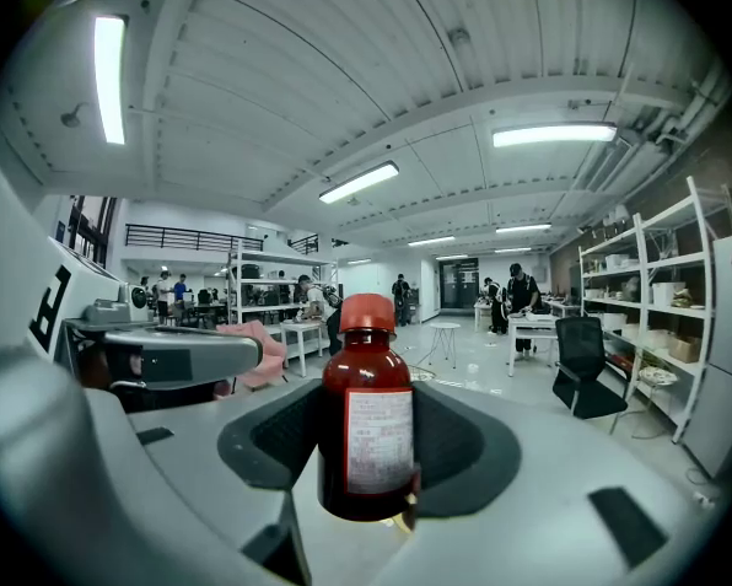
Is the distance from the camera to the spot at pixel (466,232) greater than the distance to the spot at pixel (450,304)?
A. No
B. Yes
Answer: A. No
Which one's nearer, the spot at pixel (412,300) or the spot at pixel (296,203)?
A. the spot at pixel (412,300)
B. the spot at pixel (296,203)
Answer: B. the spot at pixel (296,203)
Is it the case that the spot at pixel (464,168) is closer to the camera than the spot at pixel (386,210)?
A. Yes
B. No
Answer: A. Yes
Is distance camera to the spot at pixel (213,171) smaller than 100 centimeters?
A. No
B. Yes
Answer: A. No
